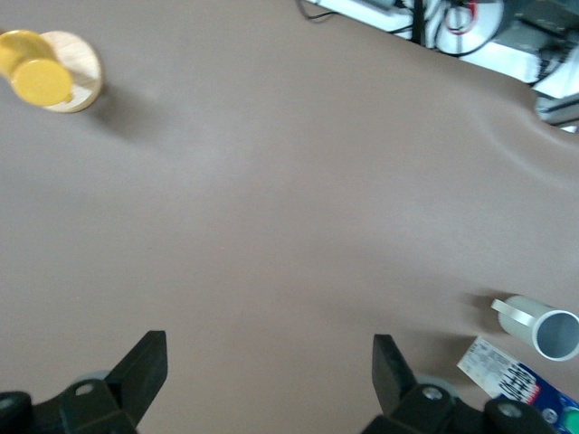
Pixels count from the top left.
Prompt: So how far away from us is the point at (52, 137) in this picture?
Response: 60 cm

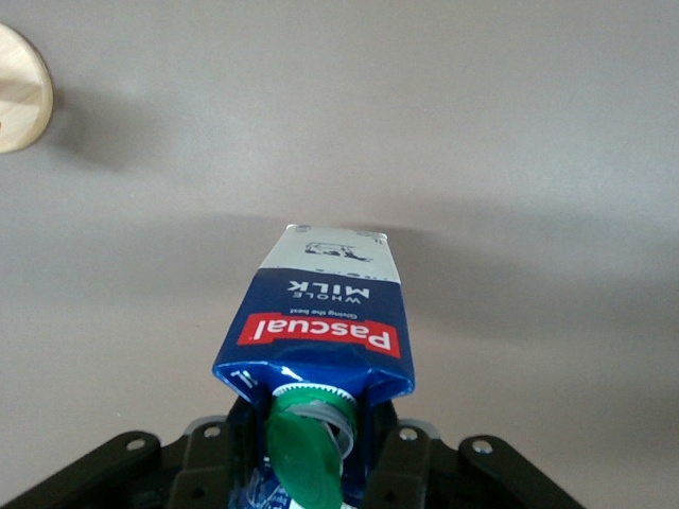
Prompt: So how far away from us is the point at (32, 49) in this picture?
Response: 42 cm

